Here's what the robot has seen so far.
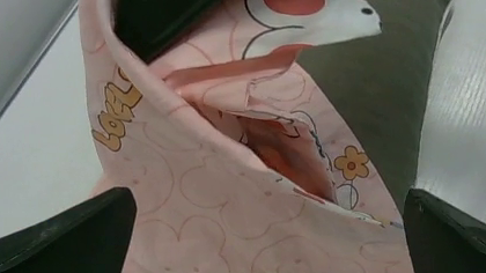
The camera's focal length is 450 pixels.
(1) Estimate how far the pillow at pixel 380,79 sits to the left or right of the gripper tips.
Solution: To be in line with the pillow at pixel 380,79, the fingertips should slide 0.090 m to the right.
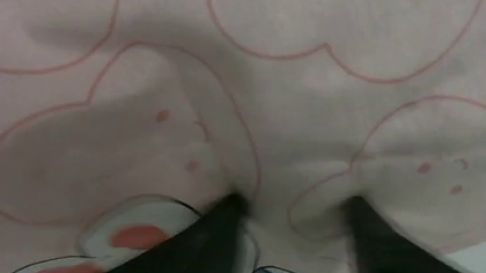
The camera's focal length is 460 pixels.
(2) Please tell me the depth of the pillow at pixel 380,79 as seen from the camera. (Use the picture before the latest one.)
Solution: Judging by eye, the pillow at pixel 380,79 is 0.394 m from the camera.
